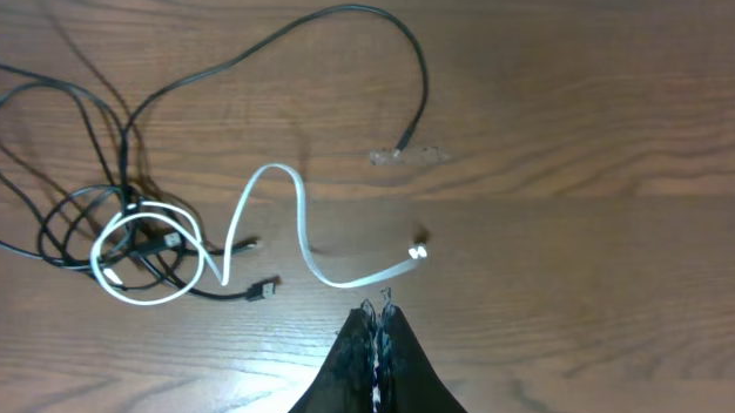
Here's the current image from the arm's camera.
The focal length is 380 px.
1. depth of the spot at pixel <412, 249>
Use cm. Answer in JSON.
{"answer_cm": 38.6}
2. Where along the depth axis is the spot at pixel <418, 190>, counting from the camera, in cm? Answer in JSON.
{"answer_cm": 38.8}
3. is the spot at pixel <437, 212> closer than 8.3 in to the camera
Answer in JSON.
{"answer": false}
